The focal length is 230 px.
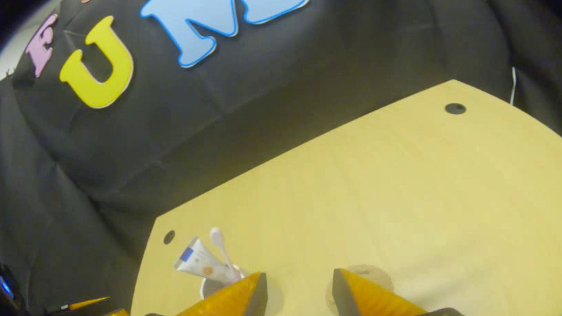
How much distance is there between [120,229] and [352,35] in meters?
1.11

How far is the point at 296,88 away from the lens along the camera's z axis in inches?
21.37

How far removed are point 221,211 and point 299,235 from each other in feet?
0.92

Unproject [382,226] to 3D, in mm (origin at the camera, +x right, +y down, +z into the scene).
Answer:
(158, 118, 303)

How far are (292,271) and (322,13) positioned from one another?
2.051ft

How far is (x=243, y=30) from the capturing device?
437mm

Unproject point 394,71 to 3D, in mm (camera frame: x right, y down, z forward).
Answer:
(316, -291, 527)

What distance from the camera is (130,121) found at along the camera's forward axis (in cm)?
53.2

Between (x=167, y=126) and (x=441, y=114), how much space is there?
0.73 m

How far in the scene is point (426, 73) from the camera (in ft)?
1.74

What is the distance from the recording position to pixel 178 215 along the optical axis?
70.1cm

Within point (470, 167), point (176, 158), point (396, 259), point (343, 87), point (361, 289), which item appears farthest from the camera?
point (176, 158)

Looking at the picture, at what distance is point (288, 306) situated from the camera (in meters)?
0.26

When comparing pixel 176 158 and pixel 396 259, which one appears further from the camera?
pixel 176 158

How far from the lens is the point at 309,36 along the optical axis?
459 millimetres

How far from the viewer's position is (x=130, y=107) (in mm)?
509

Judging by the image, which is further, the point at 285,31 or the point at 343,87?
the point at 343,87

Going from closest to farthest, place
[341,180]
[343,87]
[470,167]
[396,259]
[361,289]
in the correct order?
1. [361,289]
2. [396,259]
3. [470,167]
4. [341,180]
5. [343,87]

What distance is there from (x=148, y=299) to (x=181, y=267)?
0.46 meters

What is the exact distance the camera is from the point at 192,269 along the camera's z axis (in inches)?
7.88

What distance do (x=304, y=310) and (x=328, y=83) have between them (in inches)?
22.13

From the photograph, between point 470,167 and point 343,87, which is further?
point 343,87

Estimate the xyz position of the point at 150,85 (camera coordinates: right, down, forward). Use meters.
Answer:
(-0.351, -0.229, 0.490)
